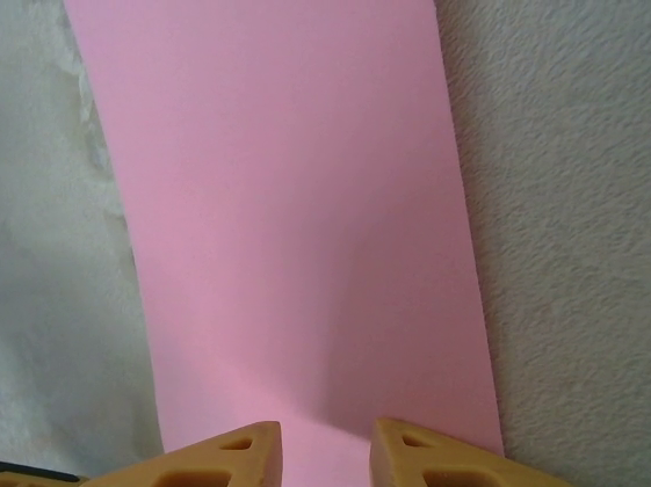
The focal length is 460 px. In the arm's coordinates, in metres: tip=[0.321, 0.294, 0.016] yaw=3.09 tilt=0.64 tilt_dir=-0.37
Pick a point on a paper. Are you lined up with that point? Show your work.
Paper: at (295, 197)
Where the gripper would land if lowered straight down: (343, 428)
Offset right in the image ≈ -0.011 m
Offset up in the image ≈ 0.049 m
Image right, in the arm's axes = (cos(yaw), sin(yaw)) = (cos(3.09), sin(3.09)) = (-0.999, 0.052)
Image up, in the arm's axes = (-sin(yaw), cos(yaw)) = (-0.052, -0.999)
Move = offset right · image right + offset up · image up = -0.011 · (-0.999, 0.052) + 0.049 · (-0.052, -0.999) = (0.008, -0.050) m
Goal = tip + move = (0.321, 0.294) + (0.008, -0.050) = (0.329, 0.244) m
Distance to move = √(0.008² + (-0.050)²) = 0.051 m
Lined up (within 0.02 m)? 0.051 ≥ 0.02, so no
